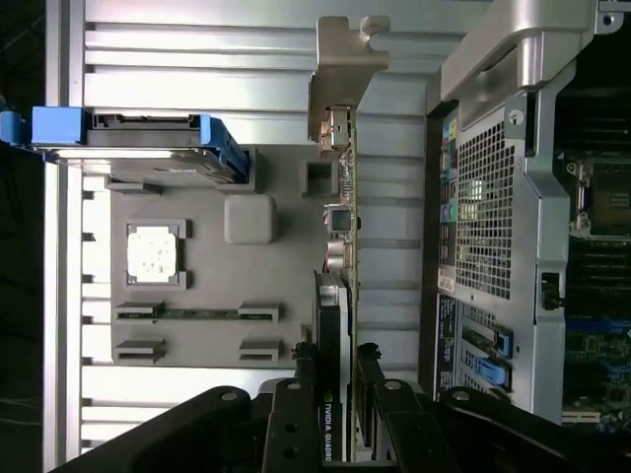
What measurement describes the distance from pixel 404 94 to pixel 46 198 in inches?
14.01

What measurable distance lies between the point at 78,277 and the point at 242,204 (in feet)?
0.795

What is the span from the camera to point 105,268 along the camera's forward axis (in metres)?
0.370

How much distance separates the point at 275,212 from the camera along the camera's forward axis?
0.231 metres

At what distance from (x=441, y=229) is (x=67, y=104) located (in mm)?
373

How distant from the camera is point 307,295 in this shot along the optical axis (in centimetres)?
36.6

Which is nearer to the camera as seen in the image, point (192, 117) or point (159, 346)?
point (192, 117)

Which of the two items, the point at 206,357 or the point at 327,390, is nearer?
the point at 327,390

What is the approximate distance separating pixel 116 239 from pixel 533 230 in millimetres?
339

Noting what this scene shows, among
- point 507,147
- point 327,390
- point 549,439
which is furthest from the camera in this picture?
point 507,147

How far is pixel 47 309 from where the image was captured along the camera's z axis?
0.370 meters

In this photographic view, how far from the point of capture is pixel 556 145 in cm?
35.1

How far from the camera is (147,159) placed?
0.221 m

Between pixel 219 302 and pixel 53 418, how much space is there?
0.658ft

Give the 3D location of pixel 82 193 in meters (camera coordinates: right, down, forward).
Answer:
(-0.222, -0.046, 0.368)

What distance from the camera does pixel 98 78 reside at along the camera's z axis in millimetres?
367

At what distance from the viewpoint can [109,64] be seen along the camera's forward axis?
36.7 cm

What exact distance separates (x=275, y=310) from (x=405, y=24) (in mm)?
294

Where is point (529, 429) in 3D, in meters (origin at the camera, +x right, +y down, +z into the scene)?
(0.049, 0.043, 0.088)

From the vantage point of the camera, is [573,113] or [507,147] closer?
[507,147]

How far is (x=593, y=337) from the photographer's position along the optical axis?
1.170 ft

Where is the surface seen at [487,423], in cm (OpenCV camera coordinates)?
(4.2, 4.4, 9.3)

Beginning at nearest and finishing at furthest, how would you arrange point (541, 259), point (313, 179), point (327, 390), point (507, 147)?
1. point (327, 390)
2. point (541, 259)
3. point (507, 147)
4. point (313, 179)
